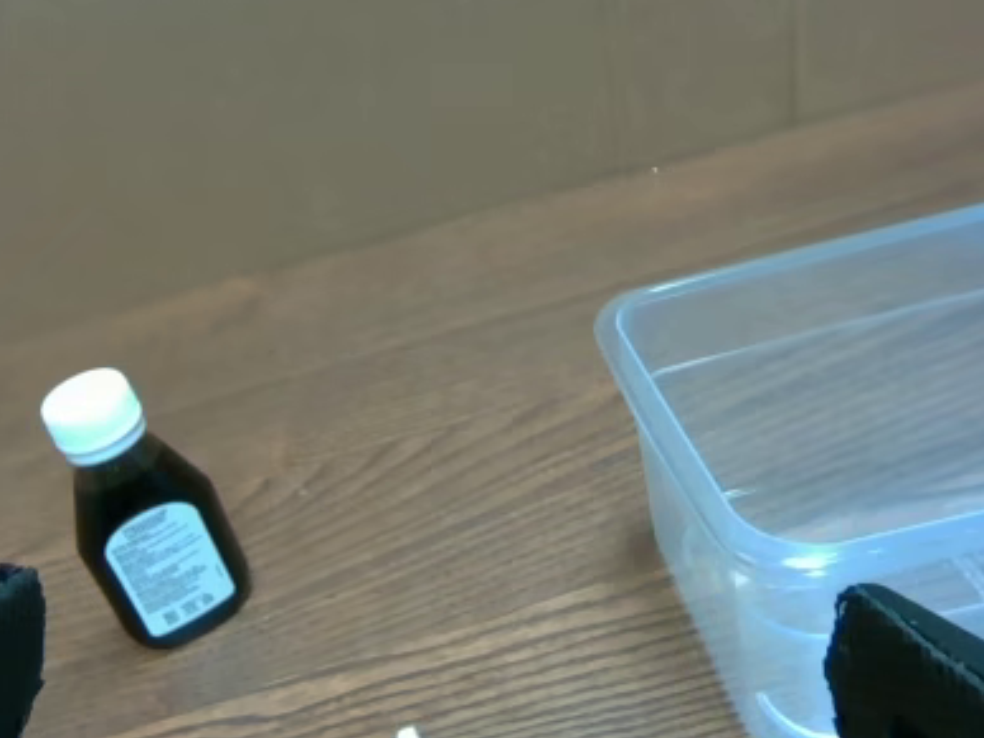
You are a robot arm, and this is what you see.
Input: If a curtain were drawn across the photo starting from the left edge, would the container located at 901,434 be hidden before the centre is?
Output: no
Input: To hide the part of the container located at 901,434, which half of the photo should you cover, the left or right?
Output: right
